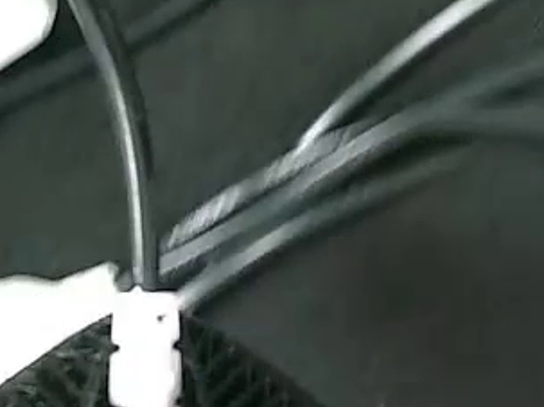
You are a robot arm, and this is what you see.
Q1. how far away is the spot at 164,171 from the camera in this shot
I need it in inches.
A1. 7.1 inches.

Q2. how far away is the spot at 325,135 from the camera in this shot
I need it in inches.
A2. 7.1 inches.

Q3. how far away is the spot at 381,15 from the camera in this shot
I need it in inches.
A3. 6.9 inches.

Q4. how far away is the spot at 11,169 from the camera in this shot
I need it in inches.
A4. 7.0 inches.

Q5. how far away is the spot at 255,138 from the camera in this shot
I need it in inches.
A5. 7.1 inches.

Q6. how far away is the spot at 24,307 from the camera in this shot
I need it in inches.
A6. 6.7 inches.

